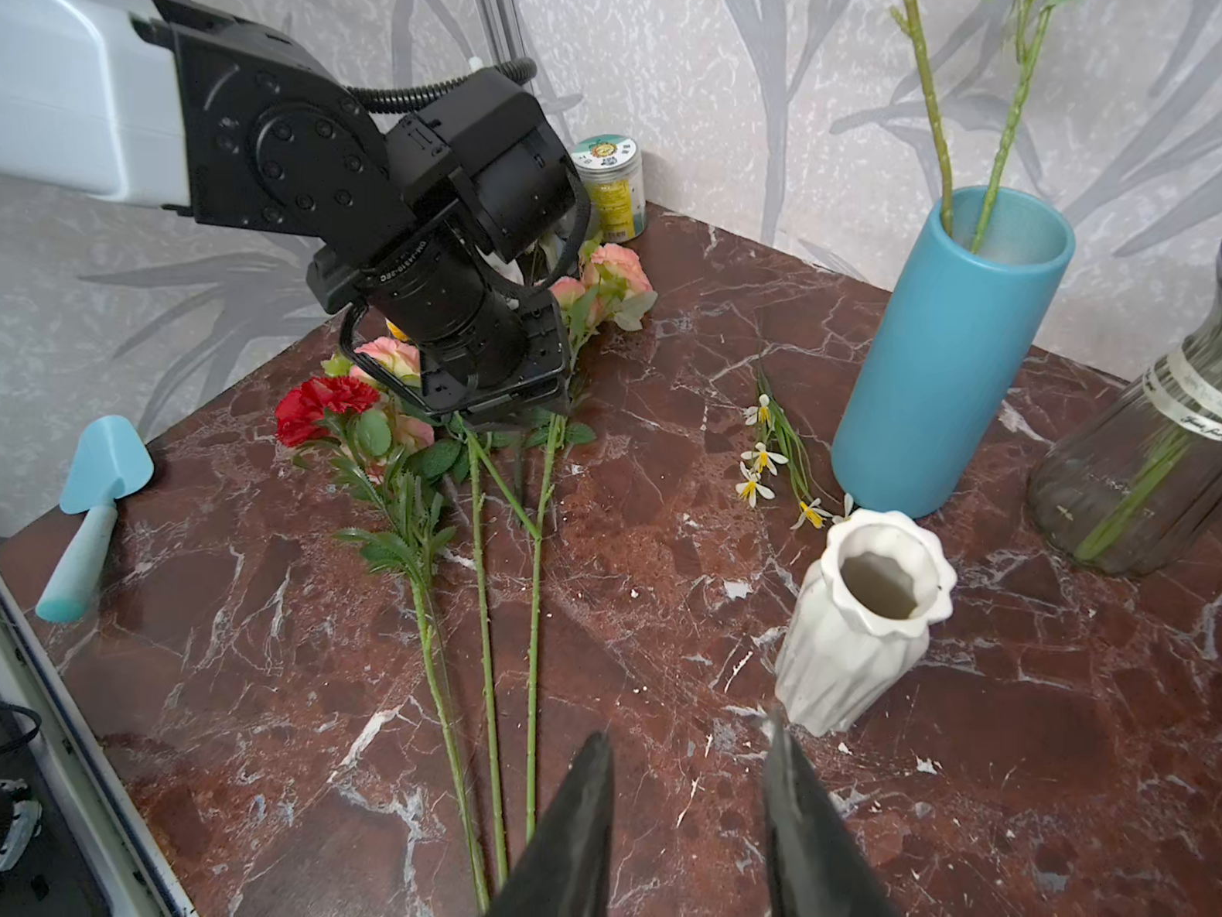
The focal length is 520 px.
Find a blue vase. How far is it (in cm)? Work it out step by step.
Position in the image: (968, 306)
Opposite edges: (882, 320), (1011, 381)
Span in the image = √((1011 − 882)² + (381 − 320)²) = 143 px
Physical span ≈ 8.1 cm
Distance from the camera = focal length × physical span ÷ span in the image = 520 × 8.1 ÷ 143 = 29.5 cm
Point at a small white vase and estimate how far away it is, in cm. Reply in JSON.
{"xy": [860, 631], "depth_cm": 21.3}
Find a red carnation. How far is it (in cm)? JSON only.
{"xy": [339, 396], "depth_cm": 40.5}
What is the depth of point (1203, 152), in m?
0.39
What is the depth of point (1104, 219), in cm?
45.1
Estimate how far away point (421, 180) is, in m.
0.24
